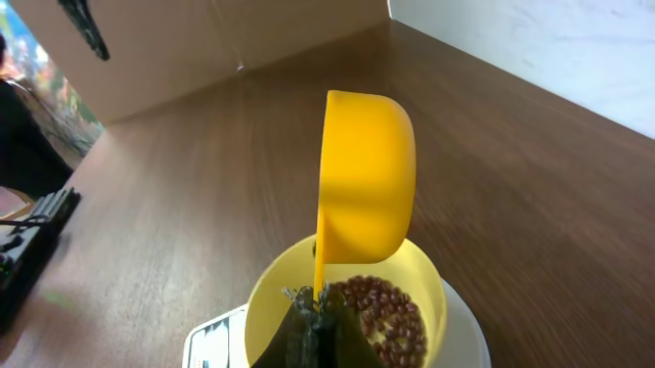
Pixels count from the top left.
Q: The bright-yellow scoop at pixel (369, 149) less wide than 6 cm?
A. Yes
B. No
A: A.
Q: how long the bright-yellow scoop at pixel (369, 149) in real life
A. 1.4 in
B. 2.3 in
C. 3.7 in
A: B.
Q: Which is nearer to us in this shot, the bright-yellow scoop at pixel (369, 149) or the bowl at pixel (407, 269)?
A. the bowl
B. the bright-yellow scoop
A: B.
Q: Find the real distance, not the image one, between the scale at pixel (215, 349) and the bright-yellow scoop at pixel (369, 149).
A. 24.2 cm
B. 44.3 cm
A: A.
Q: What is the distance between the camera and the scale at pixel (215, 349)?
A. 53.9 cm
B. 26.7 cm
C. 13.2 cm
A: B.
